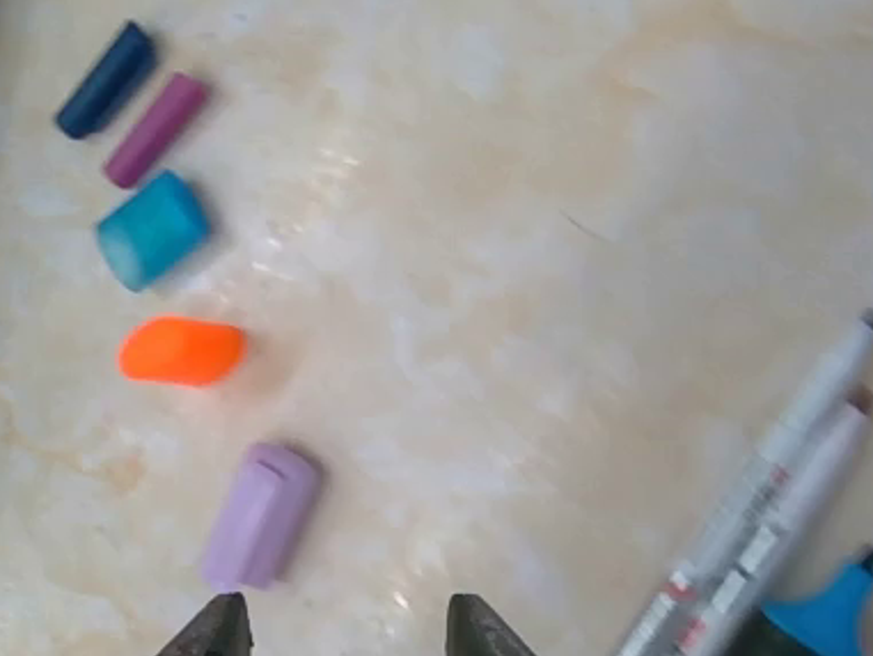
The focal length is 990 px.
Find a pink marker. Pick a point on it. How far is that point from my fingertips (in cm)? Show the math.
Where the fingertips would meet: at (350, 616), depth ≈ 14.9 cm
Pink marker: at (184, 95), depth ≈ 30.2 cm
Ahead = object depth - fingertip depth = 30.2 - 14.9 = 15.3 cm
Right of the fingertips ≈ -5.5 cm
Down from the fingertips ≈ -13.8 cm
Total distance = √(ahead² + right² + down²) = √(15.3² + (-5.5)² + (-13.8)²) = 21.3 cm
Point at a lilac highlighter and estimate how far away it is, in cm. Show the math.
Pixel: (278, 482)
Edges: (225, 506), (297, 537)
Apparent span = √((297 - 225)² + (537 - 506)²) = 78 px
Physical span ≈ 2.3 cm
Depth = focal length × physical span / apparent span = 990 × 2.3 / 78 = 29.2 cm
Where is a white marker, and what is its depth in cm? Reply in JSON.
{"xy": [695, 576], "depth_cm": 24.4}
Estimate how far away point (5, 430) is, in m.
0.35
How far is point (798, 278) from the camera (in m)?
0.24
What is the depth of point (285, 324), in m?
0.30
